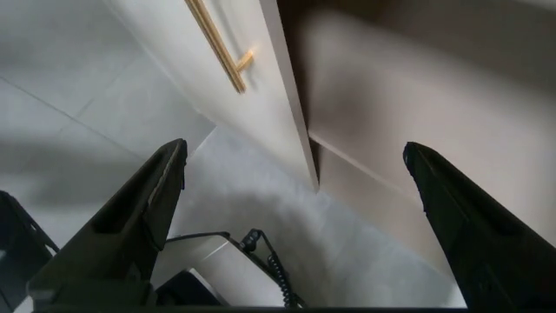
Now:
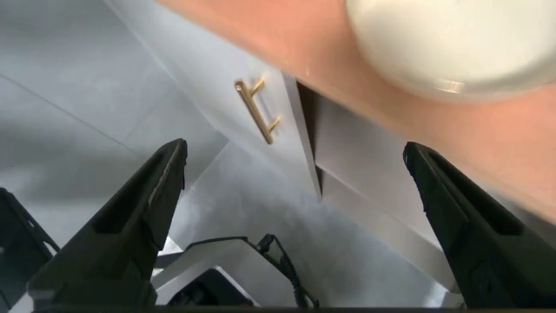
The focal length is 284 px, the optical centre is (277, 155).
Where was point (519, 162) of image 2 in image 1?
out of view
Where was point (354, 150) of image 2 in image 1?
[357, 117]
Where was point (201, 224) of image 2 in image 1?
[182, 220]
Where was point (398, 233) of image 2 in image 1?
[410, 226]
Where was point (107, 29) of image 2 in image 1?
out of view
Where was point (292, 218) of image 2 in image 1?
[285, 212]
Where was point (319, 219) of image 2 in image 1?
[316, 213]
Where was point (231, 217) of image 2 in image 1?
[216, 212]
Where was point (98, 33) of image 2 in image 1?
out of view
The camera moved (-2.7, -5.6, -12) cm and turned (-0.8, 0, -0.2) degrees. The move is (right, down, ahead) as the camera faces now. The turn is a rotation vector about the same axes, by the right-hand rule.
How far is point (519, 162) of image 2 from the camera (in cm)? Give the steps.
In image 1: out of view, so can't triangulate
Depth ≈ 16.1 cm
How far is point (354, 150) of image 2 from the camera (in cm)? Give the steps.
In image 1: (357, 117)
Lens distortion: small
With the camera's turn undone = (357, 117) rotated by (0.8, 0, 0.2) degrees = (357, 113)
Disparity in y = 113 - 150 = -37 px
Pixels from centre = 113 - 155 = -42 px
Depth = (focal length * move down - pixels from centre * move ahead) / disparity = (284 * (-5.6) - (-42) * (-12)) / (-37) = (-1590.4 - 504) / (-37) = -2094.4 / (-37) = 56.6 cm
